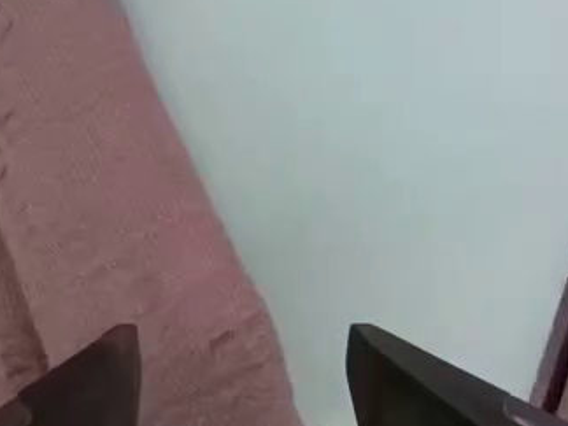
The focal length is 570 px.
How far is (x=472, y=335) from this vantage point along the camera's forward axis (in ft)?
0.697

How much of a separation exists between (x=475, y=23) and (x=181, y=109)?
11.3cm

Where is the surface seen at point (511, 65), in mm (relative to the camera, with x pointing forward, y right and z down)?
(226, 81, -53)

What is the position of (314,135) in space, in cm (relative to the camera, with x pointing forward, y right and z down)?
(20.1, 0.9, -2.6)

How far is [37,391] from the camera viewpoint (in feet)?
0.232

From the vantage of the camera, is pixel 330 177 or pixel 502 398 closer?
pixel 502 398

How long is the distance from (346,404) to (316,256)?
0.052 m

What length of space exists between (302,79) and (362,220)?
52 millimetres

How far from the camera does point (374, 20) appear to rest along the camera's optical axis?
0.694 feet

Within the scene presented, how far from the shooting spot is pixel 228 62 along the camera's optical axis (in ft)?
0.636

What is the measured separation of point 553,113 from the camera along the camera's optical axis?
0.754ft

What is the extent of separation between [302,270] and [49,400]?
13.3cm

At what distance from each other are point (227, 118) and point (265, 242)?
0.143 ft

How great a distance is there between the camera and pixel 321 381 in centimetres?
19.5

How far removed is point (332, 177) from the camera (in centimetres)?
20.2

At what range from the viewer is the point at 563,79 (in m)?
0.232

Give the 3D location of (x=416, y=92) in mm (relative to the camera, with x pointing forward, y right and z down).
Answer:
(214, 45, -42)

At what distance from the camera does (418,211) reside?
0.210 m

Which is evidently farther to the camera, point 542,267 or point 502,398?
point 542,267

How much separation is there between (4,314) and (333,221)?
111mm
